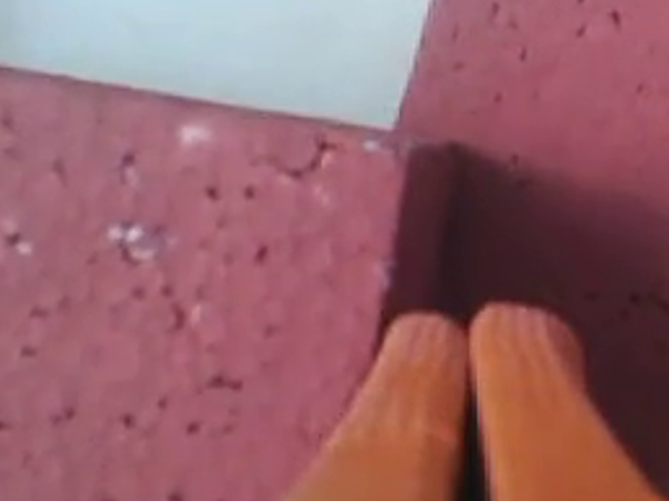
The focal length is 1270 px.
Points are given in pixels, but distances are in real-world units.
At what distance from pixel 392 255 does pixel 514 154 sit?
5.2 cm

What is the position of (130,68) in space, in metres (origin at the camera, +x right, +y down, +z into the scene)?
(-0.037, -0.033, 0.234)

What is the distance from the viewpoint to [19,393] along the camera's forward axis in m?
0.136

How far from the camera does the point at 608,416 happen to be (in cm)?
17.5

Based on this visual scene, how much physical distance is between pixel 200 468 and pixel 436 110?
6.4 centimetres

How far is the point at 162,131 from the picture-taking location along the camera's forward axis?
13.0 centimetres

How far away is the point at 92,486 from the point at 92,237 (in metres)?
0.025

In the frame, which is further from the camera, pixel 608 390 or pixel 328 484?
pixel 608 390

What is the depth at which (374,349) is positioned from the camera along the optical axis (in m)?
0.129

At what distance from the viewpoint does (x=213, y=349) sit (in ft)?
0.430

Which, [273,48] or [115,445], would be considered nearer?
[115,445]

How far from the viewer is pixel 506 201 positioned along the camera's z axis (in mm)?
174

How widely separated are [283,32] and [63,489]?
0.112 m

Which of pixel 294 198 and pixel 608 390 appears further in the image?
pixel 608 390

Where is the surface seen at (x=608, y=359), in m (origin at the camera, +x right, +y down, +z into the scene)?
(0.037, 0.015, 0.174)

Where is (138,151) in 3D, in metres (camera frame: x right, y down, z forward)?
(-0.019, -0.010, 0.130)

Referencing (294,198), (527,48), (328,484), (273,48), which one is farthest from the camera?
(273,48)

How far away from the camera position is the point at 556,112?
0.563 feet

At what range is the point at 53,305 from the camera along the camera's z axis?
13.4 centimetres

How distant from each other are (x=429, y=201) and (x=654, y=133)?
0.040 meters

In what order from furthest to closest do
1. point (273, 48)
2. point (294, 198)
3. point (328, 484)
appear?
point (273, 48) → point (294, 198) → point (328, 484)

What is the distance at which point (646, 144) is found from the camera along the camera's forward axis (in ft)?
0.557

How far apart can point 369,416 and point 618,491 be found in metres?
0.019
